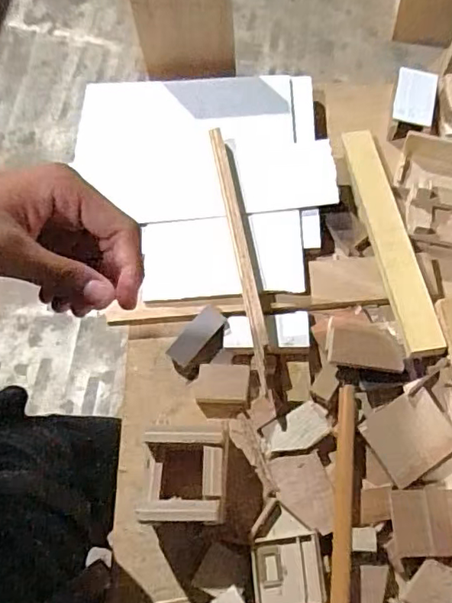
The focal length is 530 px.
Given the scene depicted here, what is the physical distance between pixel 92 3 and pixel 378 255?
1.852 metres

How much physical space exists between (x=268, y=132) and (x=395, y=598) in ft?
1.914

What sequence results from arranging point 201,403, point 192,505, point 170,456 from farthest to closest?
point 201,403 → point 170,456 → point 192,505

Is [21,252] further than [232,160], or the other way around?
[232,160]

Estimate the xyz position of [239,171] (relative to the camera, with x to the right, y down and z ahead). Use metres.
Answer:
(0.021, -0.173, 0.727)

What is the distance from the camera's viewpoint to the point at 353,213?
688mm

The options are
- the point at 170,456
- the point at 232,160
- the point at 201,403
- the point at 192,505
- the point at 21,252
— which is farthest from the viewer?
the point at 232,160

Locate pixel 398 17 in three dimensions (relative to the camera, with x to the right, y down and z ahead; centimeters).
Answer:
(58.7, -95.5, 179.1)

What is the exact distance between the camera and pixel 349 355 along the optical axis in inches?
23.50

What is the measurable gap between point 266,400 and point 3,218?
385 mm

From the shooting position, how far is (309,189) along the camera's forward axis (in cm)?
68.3

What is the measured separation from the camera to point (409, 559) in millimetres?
526

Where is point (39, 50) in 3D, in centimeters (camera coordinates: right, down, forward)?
(-64.3, -87.4, 199.2)

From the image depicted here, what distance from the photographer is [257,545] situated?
1.746 feet

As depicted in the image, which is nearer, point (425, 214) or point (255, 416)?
point (255, 416)

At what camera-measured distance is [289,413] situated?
0.593 meters

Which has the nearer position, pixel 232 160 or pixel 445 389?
pixel 445 389

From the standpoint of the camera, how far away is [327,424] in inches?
22.89

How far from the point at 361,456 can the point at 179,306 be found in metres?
0.274

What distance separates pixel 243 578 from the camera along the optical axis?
0.527 metres

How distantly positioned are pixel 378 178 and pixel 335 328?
0.725 ft

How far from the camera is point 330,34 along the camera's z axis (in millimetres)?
1882

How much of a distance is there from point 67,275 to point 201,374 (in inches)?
13.50
